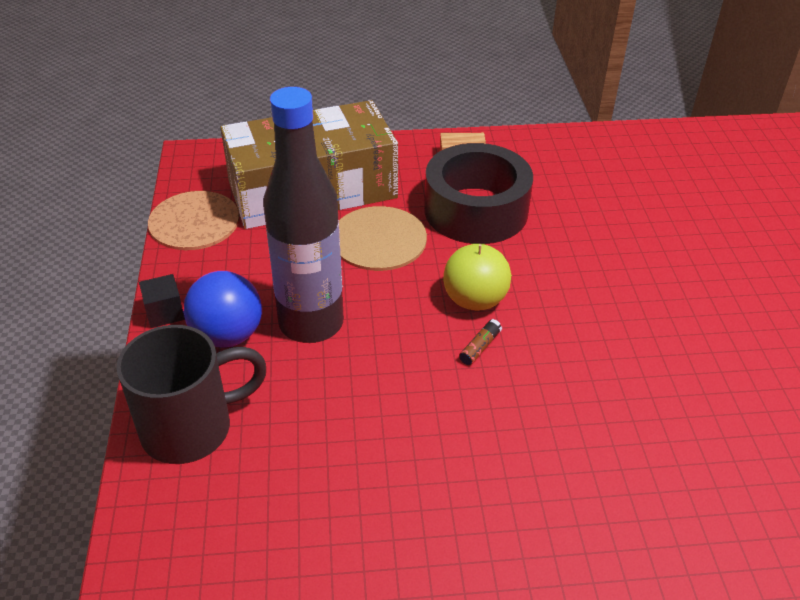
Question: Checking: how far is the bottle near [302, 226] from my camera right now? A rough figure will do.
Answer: 676 mm.

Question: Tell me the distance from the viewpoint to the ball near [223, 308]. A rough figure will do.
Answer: 719 mm.

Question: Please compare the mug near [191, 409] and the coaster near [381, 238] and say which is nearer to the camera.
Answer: The mug.

